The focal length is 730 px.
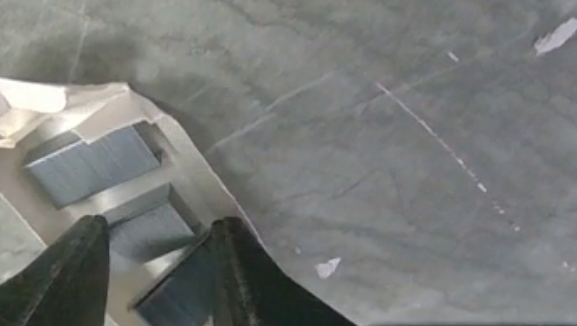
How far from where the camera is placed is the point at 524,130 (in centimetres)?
14.8

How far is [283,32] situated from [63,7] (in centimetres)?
4.0

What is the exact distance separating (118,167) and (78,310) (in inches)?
1.59

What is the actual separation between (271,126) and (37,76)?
4.6 centimetres

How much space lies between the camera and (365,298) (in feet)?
0.56

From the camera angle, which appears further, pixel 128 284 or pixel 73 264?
pixel 128 284

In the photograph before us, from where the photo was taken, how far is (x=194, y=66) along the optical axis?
13.5cm

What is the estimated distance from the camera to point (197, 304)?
6.08 inches

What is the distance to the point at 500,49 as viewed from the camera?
13.7 cm

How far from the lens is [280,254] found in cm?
16.3

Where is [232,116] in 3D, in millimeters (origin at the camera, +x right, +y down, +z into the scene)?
(-11, -9, 142)

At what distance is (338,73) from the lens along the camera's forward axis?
0.453ft

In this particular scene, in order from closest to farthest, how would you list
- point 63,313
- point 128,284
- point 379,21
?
point 63,313 < point 379,21 < point 128,284

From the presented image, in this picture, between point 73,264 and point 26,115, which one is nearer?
point 73,264

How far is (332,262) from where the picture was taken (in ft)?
0.54

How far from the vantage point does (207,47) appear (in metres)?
0.13

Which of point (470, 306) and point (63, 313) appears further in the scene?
point (470, 306)

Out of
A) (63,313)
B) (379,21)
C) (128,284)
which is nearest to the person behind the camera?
(63,313)

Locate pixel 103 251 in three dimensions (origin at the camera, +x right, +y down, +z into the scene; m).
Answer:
(-0.035, 0.017, 0.136)

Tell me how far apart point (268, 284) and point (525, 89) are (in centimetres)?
6.9

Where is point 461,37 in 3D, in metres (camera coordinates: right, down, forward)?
(0.030, -0.023, 0.135)

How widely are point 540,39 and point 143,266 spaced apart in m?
0.09
